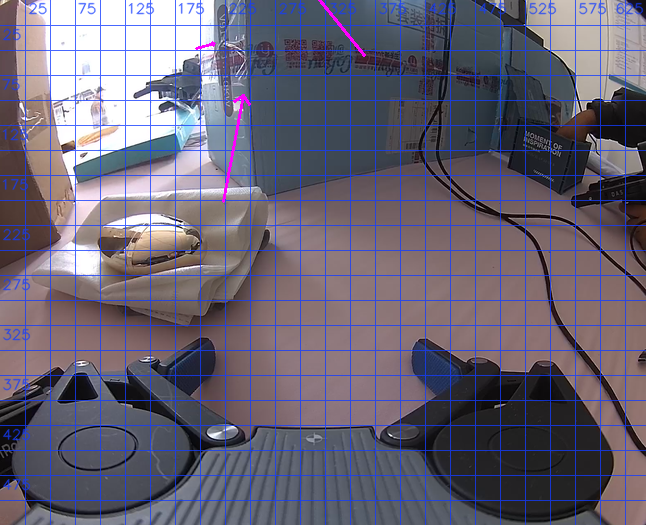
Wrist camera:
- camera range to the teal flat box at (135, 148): 39.4 centimetres
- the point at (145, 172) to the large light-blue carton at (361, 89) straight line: 32.6 centimetres
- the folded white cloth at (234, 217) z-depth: 20.0 centimetres
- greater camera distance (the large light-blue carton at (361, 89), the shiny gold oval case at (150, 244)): the large light-blue carton
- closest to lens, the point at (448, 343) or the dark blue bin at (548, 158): the point at (448, 343)
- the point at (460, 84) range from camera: 37.6 centimetres
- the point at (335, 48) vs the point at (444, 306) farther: the point at (335, 48)
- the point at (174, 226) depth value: 17.7 centimetres
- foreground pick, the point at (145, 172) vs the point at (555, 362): the point at (555, 362)
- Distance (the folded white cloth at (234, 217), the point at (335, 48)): 20.5 centimetres
